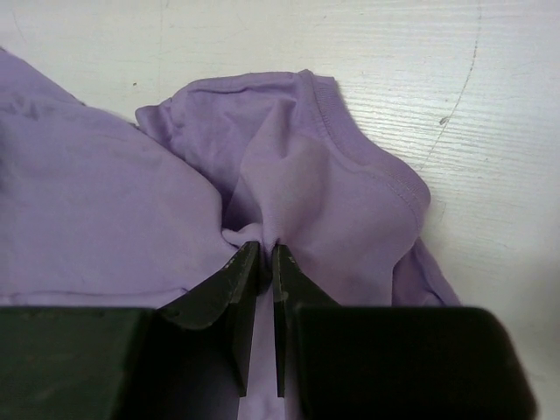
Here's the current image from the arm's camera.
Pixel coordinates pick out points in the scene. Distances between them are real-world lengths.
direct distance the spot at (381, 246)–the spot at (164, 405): 16 centimeters.
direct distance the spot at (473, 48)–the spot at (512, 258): 13 centimeters.
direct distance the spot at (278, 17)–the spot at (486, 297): 25 centimeters.
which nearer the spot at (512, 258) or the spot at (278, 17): The spot at (512, 258).
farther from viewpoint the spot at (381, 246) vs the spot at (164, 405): The spot at (381, 246).
